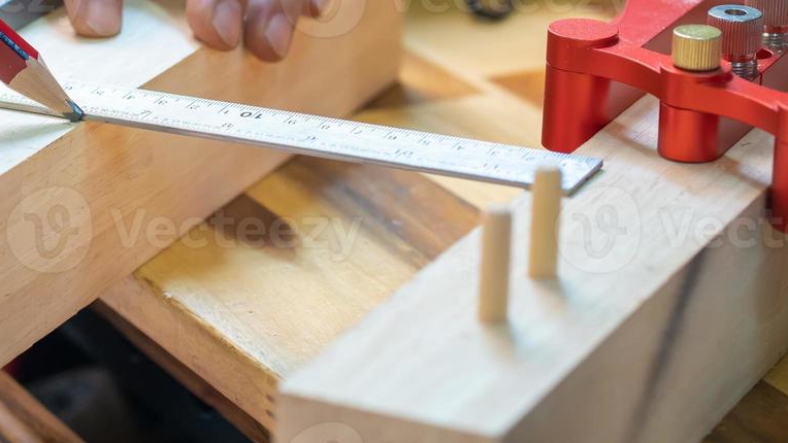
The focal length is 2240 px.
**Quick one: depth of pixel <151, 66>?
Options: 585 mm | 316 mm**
585 mm

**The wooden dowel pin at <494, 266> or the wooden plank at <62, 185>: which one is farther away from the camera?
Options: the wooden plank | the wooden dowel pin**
the wooden plank

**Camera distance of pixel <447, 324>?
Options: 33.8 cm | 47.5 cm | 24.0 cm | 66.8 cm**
47.5 cm

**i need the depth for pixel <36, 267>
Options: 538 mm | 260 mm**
538 mm

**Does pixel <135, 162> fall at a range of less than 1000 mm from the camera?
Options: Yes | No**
Yes

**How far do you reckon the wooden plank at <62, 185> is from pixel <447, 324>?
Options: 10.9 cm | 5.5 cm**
10.9 cm

